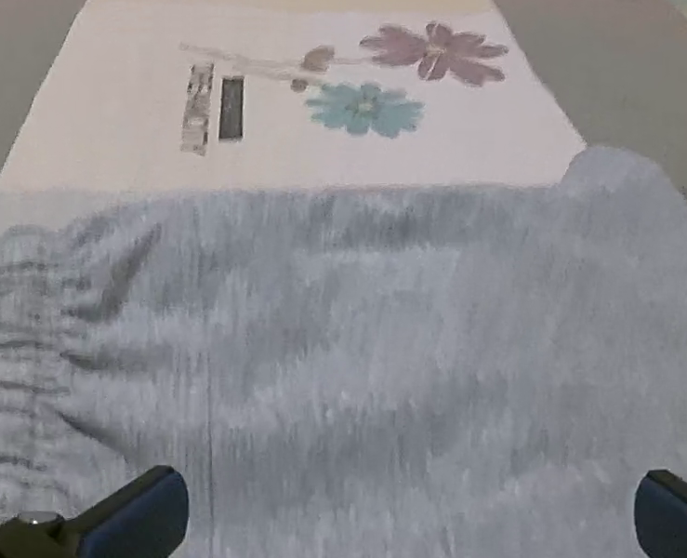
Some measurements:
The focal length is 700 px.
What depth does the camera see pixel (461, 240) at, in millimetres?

291 millimetres

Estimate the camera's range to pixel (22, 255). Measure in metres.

0.228 metres

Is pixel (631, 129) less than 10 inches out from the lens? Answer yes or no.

no

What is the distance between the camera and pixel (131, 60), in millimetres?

431 millimetres

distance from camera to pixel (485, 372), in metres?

0.240 metres

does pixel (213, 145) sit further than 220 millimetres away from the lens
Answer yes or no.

yes

